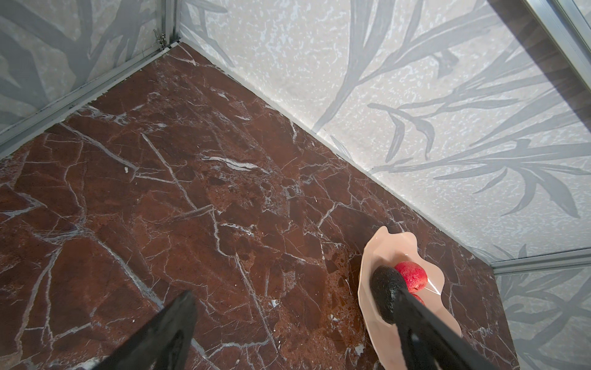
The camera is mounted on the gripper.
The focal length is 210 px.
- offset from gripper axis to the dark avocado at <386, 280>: 6.7 inches to the right, 9.1 inches down
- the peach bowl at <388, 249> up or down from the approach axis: Down
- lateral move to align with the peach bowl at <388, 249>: 8.0 inches to the right
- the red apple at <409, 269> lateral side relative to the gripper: Right
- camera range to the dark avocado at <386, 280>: 14.9 inches
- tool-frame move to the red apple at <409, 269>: 8.9 inches to the right, 9.2 inches down, 9.0 inches forward
